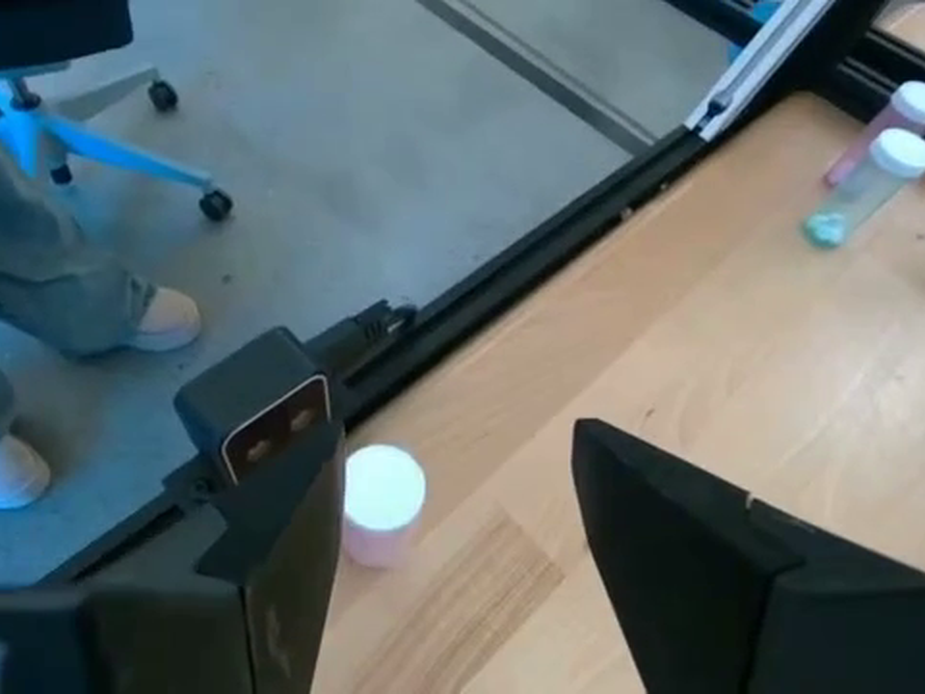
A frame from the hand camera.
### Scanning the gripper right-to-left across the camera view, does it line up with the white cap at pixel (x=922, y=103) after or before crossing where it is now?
before

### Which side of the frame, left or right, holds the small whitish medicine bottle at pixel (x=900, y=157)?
right

